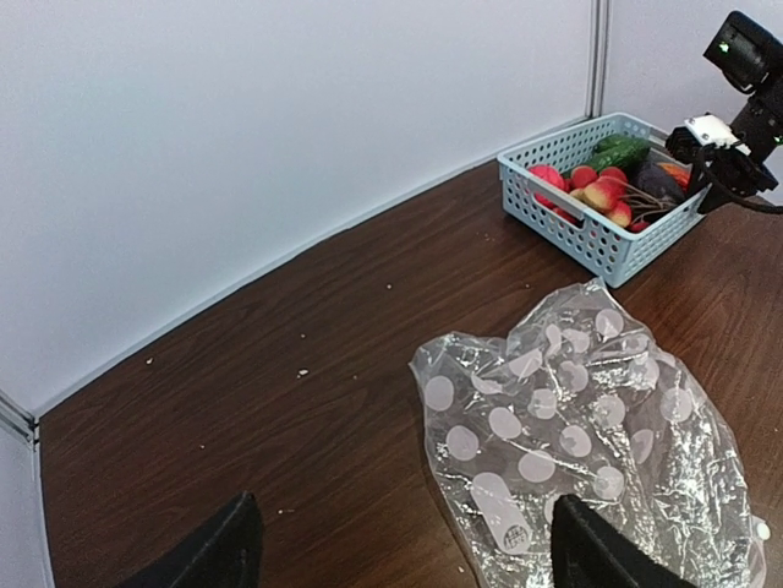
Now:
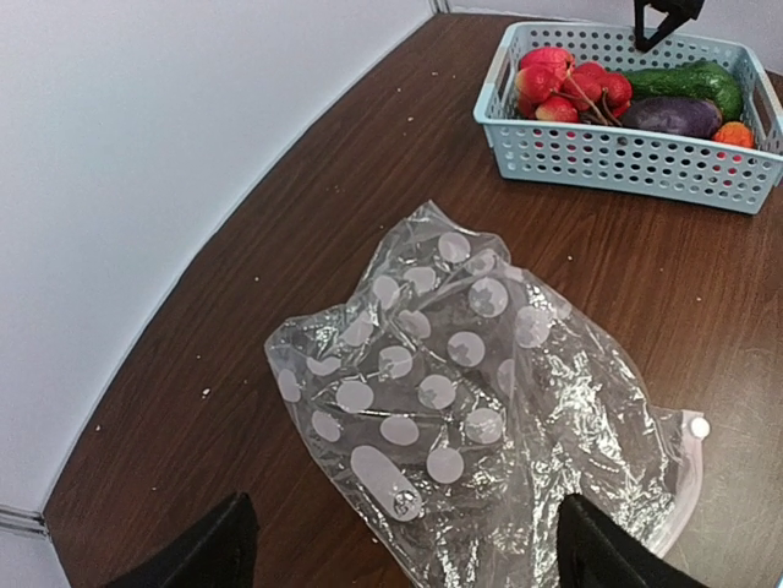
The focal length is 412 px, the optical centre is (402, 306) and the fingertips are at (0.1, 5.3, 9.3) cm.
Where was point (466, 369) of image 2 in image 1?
[604, 428]
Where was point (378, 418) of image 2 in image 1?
[519, 450]
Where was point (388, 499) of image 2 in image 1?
[500, 529]
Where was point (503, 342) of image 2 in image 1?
[645, 413]
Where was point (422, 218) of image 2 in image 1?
[595, 288]
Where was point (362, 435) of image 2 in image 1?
[494, 462]
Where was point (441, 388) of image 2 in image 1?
[580, 439]
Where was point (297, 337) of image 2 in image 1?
[458, 351]
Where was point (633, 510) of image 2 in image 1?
[719, 579]
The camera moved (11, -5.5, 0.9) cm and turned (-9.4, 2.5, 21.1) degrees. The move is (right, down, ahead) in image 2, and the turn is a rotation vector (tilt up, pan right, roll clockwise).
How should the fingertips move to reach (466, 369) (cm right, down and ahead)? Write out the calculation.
In image 1: (604, 428)
Lens distortion: too large to triangulate
Depth ≈ 27.8 cm
Right of the camera = (x − centre x) × depth / focal length = (466 − 402) × 27.8 / 412 = 4.3 cm
Down from the camera = (y − centre y) × depth / focal length = (369 − 306) × 27.8 / 412 = 4.3 cm
From the fingertips = (right, down, depth) − fingertips = (4.3, 4.3, 27.8) − (0.1, 5.3, 9.3) = (4.2, -1.0, 18.5) cm
Between the fingers? no
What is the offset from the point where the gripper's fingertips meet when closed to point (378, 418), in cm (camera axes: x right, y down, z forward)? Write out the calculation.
In image 1: (519, 450)
Lens distortion: too large to triangulate
Depth ≈ 27.7 cm
Right of the camera ≈ -1.6 cm
Down from the camera ≈ 7.7 cm
From the fingertips = (right, down, depth) − fingertips = (-1.6, 7.7, 27.7) − (0.1, 5.3, 9.3) = (-1.7, 2.4, 18.4) cm
Between the fingers? no
